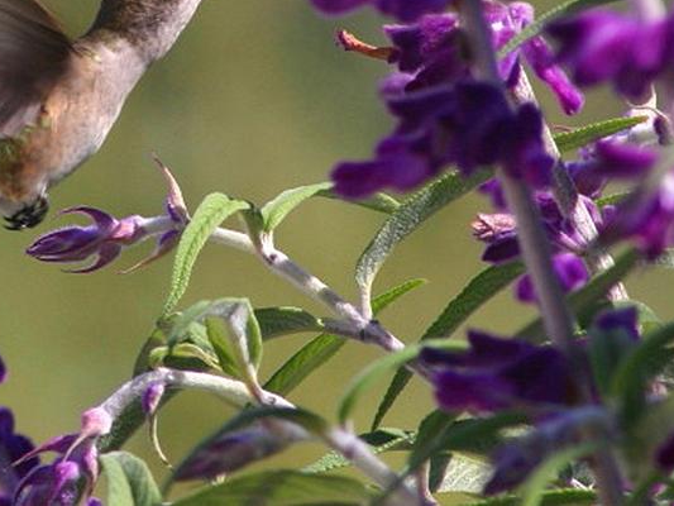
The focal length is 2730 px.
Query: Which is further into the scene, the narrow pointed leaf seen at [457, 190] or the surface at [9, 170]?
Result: The surface at [9, 170] is the farther one.
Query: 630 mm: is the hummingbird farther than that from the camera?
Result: No
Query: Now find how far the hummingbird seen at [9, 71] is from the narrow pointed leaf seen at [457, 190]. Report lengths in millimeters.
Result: The distance is about 117 mm.
